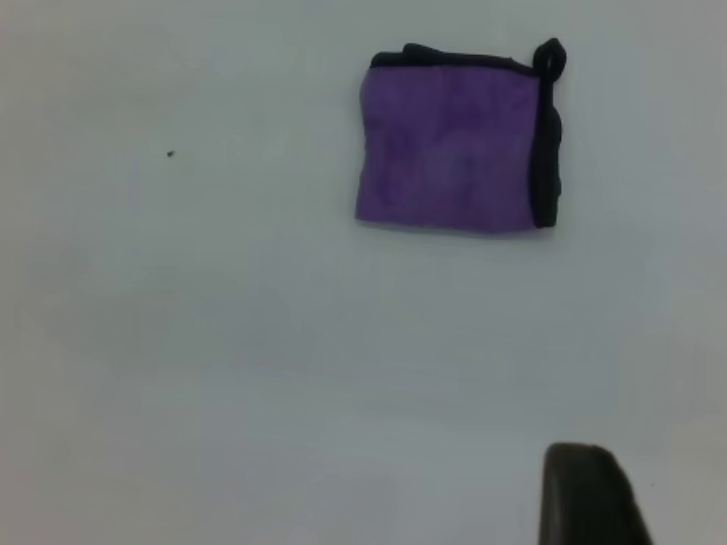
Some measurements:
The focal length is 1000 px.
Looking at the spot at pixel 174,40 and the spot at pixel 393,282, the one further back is the spot at pixel 174,40.
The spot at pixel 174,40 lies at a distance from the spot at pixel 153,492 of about 29.1 centimetres.
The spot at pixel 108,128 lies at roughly 59.5 centimetres from the camera.
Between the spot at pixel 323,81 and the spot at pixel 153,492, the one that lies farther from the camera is the spot at pixel 323,81.
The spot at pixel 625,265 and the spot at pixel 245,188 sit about 21.3 centimetres from each other.
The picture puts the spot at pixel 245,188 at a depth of 57.0 centimetres.
